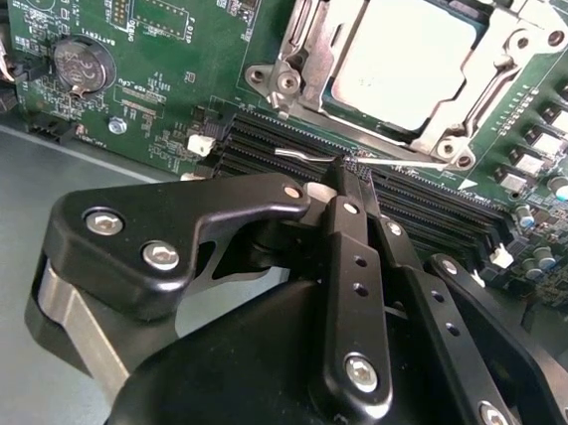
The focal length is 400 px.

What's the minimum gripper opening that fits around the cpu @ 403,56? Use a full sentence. The cpu @ 403,56 is approximately 0.043 metres in width.
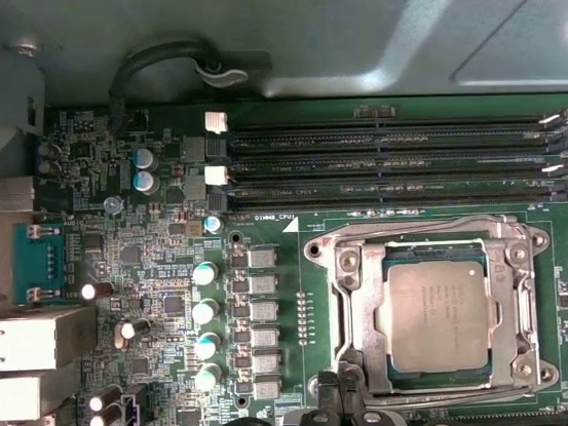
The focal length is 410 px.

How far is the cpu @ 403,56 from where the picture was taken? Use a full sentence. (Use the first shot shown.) Relative to the camera, the cpu @ 403,56 sits at a depth of 0.138 metres.
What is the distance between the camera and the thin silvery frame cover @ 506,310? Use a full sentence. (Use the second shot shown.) The thin silvery frame cover @ 506,310 is at a depth of 0.162 metres.
